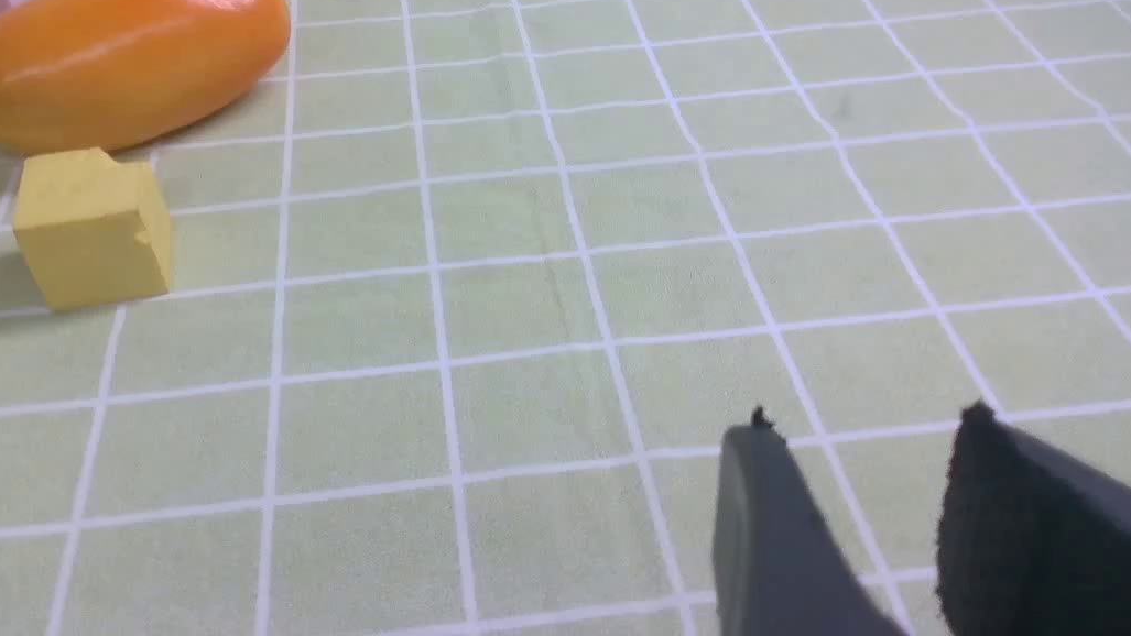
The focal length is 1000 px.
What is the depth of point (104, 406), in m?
0.281
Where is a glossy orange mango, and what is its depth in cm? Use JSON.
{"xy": [113, 46], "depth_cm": 34.3}
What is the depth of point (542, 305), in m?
0.303
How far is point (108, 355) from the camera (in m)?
0.296
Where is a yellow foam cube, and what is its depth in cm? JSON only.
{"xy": [94, 228], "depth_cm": 29.1}
